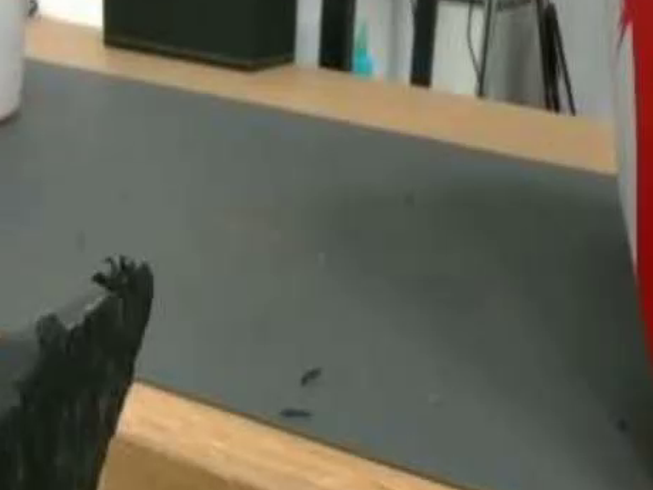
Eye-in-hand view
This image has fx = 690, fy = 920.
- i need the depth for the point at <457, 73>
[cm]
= 191.4
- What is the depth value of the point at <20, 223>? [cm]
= 38.0
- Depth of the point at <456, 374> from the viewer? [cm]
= 26.3
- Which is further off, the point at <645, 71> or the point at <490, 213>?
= point at <490, 213>
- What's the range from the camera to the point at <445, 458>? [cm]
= 21.8
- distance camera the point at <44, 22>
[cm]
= 102.6
